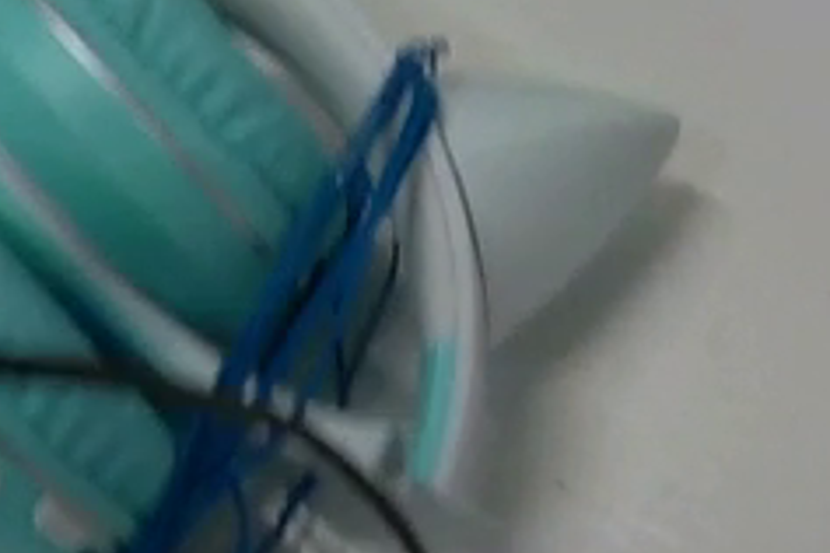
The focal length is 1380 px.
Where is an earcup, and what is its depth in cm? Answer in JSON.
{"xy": [64, 29], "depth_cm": 20.8}
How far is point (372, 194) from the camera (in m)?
0.22
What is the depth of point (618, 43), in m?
0.27
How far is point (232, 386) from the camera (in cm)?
21.8
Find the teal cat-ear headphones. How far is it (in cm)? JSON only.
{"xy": [82, 176], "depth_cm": 21.0}
